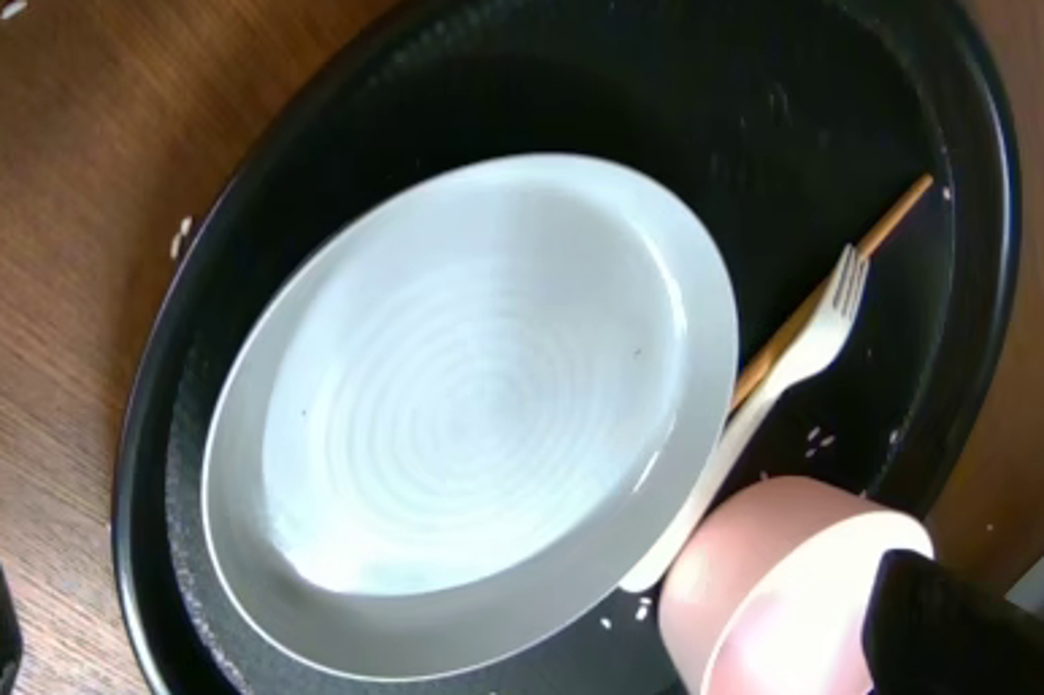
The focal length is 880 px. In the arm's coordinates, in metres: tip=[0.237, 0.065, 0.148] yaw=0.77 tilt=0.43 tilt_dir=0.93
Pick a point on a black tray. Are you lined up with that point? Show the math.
Black tray: at (701, 36)
Where the gripper would land: (209, 222)
Offset right in the image: about 0.157 m
Offset up in the image: about 0.037 m
Image right, in the arm's axes = (cos(yaw), sin(yaw)) = (cos(0.77), sin(0.77)) = (0.718, 0.696)
Image up, in the arm's axes = (-sin(yaw), cos(yaw)) = (-0.696, 0.718)
Move = offset right * image right + offset up * image up = 0.157 * (0.718, 0.696) + 0.037 * (-0.696, 0.718) = (0.087, 0.136) m
Goal = tip + move = (0.237, 0.065) + (0.087, 0.136) = (0.324, 0.201) m
Distance to move = sqrt(0.087^2 + 0.136^2) = 0.161 m
Lined up (within 0.02 m)? 0.161 >= 0.02, so no
